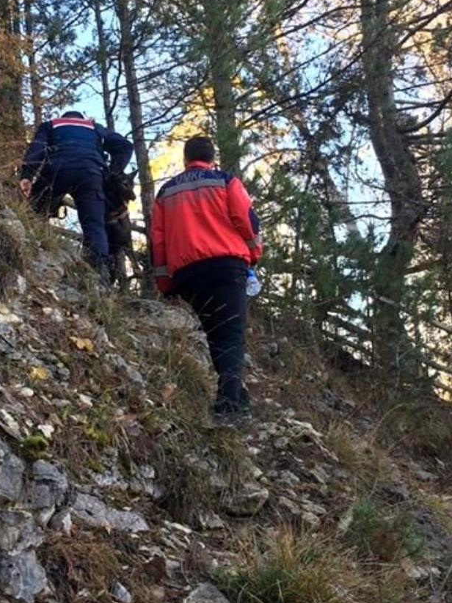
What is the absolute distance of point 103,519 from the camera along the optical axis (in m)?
4.10

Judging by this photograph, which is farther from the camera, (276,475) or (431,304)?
(431,304)

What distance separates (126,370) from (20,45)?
3596 millimetres

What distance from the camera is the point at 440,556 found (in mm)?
5502

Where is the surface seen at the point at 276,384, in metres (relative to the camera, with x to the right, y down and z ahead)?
(0.41, 0.66, 7.55)

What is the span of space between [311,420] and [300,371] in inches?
48.3

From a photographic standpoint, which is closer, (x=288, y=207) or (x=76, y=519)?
(x=76, y=519)

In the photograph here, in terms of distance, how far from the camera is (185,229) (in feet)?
19.4

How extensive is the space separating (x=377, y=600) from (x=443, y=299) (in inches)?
155

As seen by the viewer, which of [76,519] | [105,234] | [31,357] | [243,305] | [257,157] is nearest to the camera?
[76,519]

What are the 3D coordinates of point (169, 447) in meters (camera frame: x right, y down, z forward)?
(-0.31, 0.78, 4.95)

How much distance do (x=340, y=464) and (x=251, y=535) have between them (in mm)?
1679

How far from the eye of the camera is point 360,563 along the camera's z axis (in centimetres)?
467

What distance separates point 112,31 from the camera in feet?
26.4

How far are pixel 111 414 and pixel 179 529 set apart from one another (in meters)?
0.75

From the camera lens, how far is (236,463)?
17.1ft

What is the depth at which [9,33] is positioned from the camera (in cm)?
773

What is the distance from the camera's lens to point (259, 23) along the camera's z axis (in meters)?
7.84

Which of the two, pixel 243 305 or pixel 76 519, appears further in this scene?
pixel 243 305

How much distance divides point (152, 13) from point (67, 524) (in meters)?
5.26

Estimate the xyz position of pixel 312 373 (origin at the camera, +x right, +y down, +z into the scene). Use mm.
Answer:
(755, 621, 8160)

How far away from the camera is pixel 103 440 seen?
4617 millimetres

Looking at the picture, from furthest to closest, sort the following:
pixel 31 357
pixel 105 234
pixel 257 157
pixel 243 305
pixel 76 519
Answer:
1. pixel 257 157
2. pixel 105 234
3. pixel 243 305
4. pixel 31 357
5. pixel 76 519
